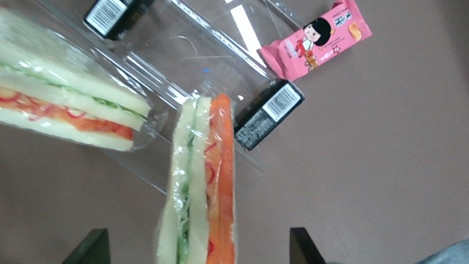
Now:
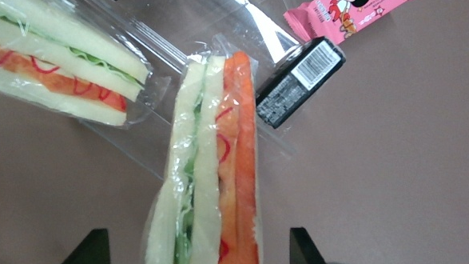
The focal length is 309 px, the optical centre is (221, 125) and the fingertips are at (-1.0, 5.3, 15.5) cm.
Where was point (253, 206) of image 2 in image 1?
[231, 217]
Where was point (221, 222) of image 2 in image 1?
[208, 229]
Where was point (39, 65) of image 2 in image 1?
[72, 112]
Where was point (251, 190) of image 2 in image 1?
[229, 205]
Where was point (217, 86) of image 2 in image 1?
[205, 124]
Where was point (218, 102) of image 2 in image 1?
[206, 139]
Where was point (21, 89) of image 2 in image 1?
[57, 130]
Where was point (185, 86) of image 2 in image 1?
[181, 124]
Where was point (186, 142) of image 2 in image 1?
[183, 170]
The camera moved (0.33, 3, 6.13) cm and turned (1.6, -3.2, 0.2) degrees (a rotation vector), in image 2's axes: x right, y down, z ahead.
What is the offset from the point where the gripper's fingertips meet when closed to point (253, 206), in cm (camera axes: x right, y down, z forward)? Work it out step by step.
In image 1: (231, 217)
Lens distortion: small
With the camera's turn undone = (231, 217) rotated by (-1.6, 3.2, -0.2) degrees = (249, 227)
Parallax in y = 227 − 206 = 21 px
Pixels from centre = 227 − 125 = 102 px
Depth = (focal length × move down − pixels from centre × move ahead) ÷ parallax = (309 × 3 − 102 × 6.13) ÷ 21 = (927 − 625.26) ÷ 21 = 301.74 ÷ 21 = 14.4 cm
Right of the camera = (x − centre x) × depth ÷ focal length = (253 − 221) × 14.4 ÷ 309 = 1.5 cm
Down from the camera = (y − centre y) × depth ÷ focal length = (206 − 125) × 14.4 ÷ 309 = 3.8 cm
Offset = (right, down, depth) − fingertips = (1.5, 3.8, 14.4) − (-1.0, 5.3, 15.5) = (2.5, -1.5, -1.1) cm
Would closing now pinch that exact spot? maybe
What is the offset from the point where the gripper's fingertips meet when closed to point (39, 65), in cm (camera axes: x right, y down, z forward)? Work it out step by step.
In image 1: (72, 112)
Lens distortion: small
With the camera's turn undone = (72, 112) rotated by (-1.6, 3.2, -0.2) degrees = (93, 121)
Parallax in y = 121 − 65 = 56 px
Pixels from centre = 121 − 125 = -4 px
Depth = (focal length × move down − pixels from centre × move ahead) ÷ parallax = (309 × 3 − (-4) × 6.13) ÷ 56 = (927 − (-24.52)) ÷ 56 = 951.52 ÷ 56 = 17.0 cm
Right of the camera = (x − centre x) × depth ÷ focal length = (39 − 221) × 17.0 ÷ 309 = -10.0 cm
Down from the camera = (y − centre y) × depth ÷ focal length = (65 − 125) × 17.0 ÷ 309 = -3.3 cm
Offset = (right, down, depth) − fingertips = (-10.0, -3.3, 17.0) − (-1.0, 5.3, 15.5) = (-9.0, -8.6, 1.5) cm
Would closing now pinch that exact spot? no
